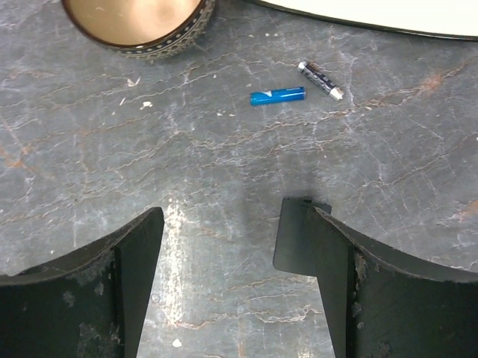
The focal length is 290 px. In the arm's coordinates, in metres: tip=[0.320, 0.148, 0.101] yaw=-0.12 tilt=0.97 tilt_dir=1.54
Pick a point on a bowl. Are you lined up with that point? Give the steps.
Bowl: pixel (143, 29)
Spot straight below the gripper: (249, 210)
Offset right in the picture ≈ -0.084 m
Offset up in the picture ≈ 0.152 m
Picture right, in the arm's axes = (cos(yaw), sin(yaw)) = (cos(-0.12), sin(-0.12)) = (0.993, -0.120)
Picture up, in the arm's axes = (-sin(yaw), cos(yaw)) = (0.120, 0.993)
Move = offset right · picture right + offset up · picture up = -0.084 · (0.993, -0.120) + 0.152 · (0.120, 0.993) = (-0.065, 0.161) m
Goal = tip + move = (0.320, 0.148) + (-0.065, 0.161) = (0.255, 0.309) m
Distance to move = √((-0.065)² + 0.161²) = 0.174 m
Lined up (within 0.02 m)? 0.174 ≥ 0.02, so no
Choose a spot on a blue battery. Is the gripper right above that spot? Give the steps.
Blue battery: pixel (286, 95)
Spot straight below the gripper: (249, 210)
Offset right in the picture ≈ 0.032 m
Offset up in the picture ≈ 0.091 m
Picture right, in the arm's axes = (cos(yaw), sin(yaw)) = (cos(-0.12), sin(-0.12)) = (0.993, -0.120)
Picture up, in the arm's axes = (-sin(yaw), cos(yaw)) = (0.120, 0.993)
Move = offset right · picture right + offset up · picture up = 0.032 · (0.993, -0.120) + 0.091 · (0.120, 0.993) = (0.043, 0.087) m
Goal = tip + move = (0.320, 0.148) + (0.043, 0.087) = (0.363, 0.235) m
Distance to move = √(0.043² + 0.087²) = 0.097 m
Lined up (within 0.02 m)? 0.097 ≥ 0.02, so no
